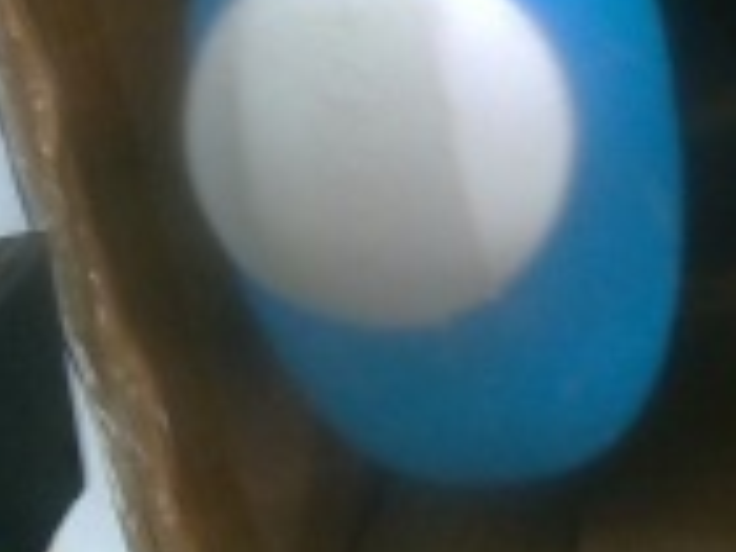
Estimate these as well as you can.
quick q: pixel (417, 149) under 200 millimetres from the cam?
Yes.
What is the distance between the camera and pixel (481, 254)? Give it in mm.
94 millimetres.
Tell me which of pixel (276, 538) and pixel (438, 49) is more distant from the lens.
Pixel (276, 538).
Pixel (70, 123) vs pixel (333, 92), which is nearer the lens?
Pixel (333, 92).
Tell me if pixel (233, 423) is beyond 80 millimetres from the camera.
Yes.
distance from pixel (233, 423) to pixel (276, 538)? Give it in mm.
19 millimetres.
